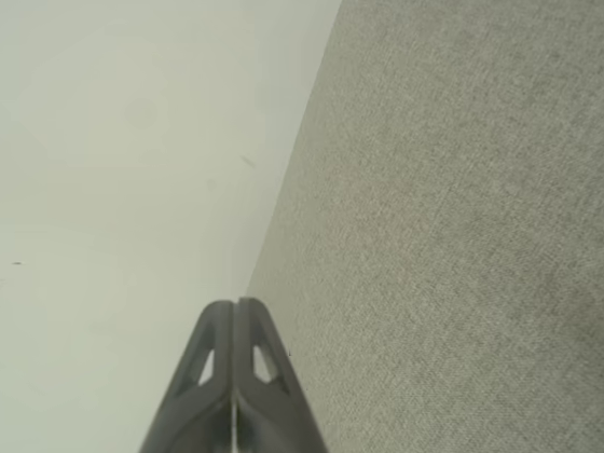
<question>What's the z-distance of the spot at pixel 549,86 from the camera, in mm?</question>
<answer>Around 195 mm.</answer>
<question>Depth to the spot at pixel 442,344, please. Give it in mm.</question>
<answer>It's roughly 207 mm from the lens.</answer>
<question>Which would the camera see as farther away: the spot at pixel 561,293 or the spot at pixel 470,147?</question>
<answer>Looks like the spot at pixel 470,147.</answer>
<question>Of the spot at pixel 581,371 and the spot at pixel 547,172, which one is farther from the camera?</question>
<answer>The spot at pixel 547,172.</answer>
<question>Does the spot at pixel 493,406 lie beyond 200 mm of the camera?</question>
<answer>nope</answer>
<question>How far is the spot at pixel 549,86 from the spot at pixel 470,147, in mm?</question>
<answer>Best guess: 40 mm.</answer>
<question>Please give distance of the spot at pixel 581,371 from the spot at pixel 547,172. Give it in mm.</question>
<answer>Close to 67 mm.</answer>
